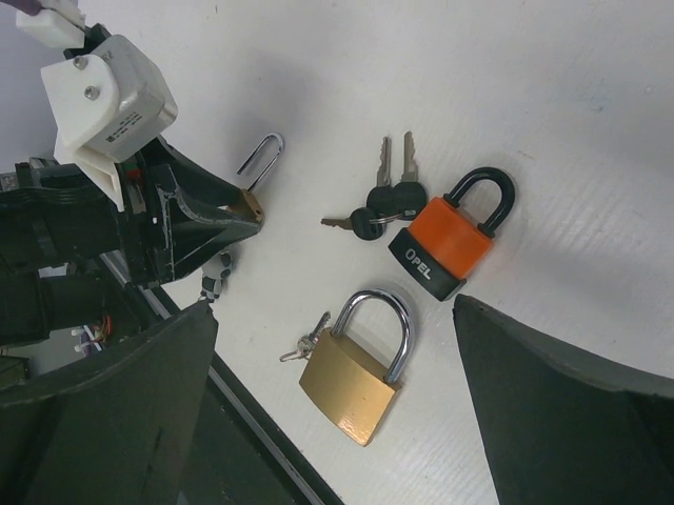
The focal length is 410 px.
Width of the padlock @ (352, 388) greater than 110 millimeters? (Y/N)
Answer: N.
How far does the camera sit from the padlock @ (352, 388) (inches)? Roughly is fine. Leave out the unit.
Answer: 11
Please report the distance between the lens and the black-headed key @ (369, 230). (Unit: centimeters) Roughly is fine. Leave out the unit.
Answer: 26
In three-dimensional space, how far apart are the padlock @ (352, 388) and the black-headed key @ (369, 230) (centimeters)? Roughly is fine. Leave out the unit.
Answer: 10
